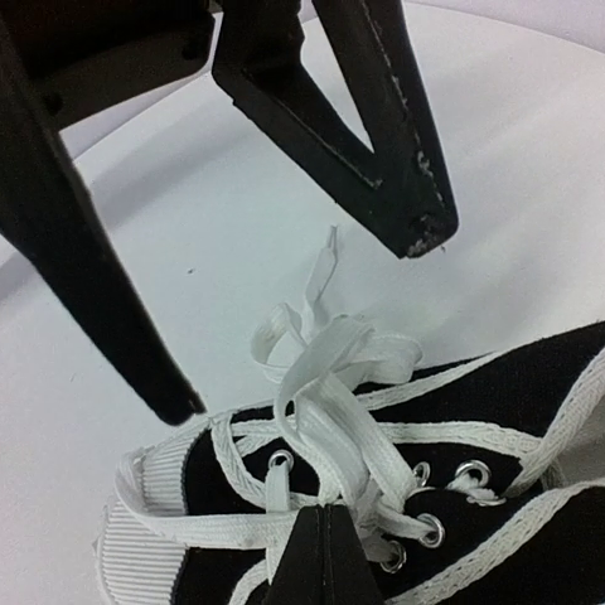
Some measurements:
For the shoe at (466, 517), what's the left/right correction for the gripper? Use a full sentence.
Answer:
The horizontal offset in the image from the tool tip to the shoe at (466, 517) is 0.029 m to the right.
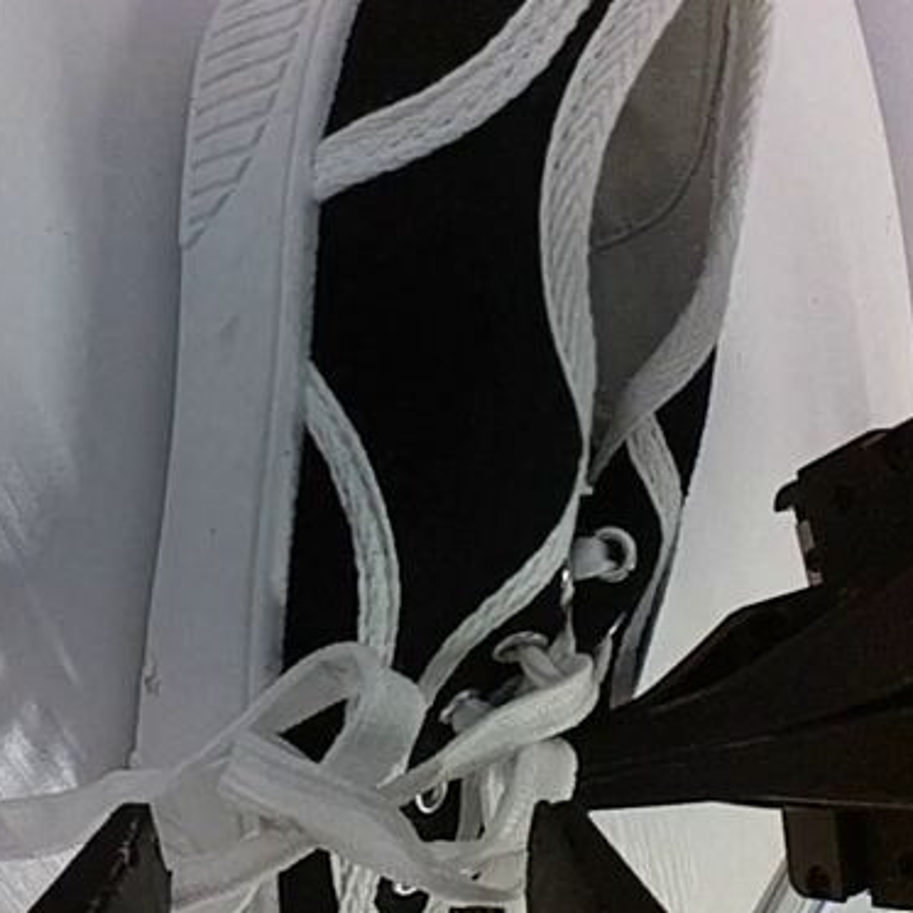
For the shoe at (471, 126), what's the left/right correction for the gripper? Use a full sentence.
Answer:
The horizontal offset in the image from the tool tip to the shoe at (471, 126) is 0.015 m to the right.
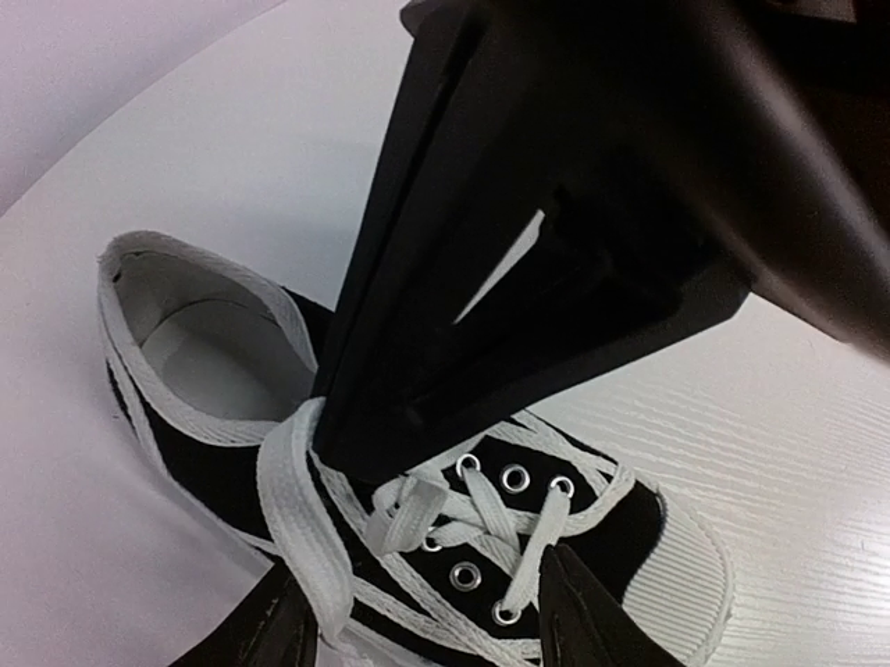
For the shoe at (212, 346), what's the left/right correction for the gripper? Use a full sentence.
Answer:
The horizontal offset in the image from the tool tip to the shoe at (212, 346) is 0.082 m to the left.
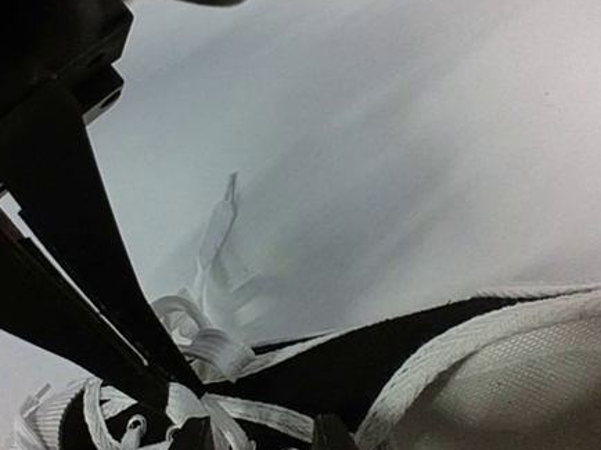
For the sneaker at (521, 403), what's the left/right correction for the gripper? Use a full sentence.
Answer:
The horizontal offset in the image from the tool tip to the sneaker at (521, 403) is 0.069 m to the right.
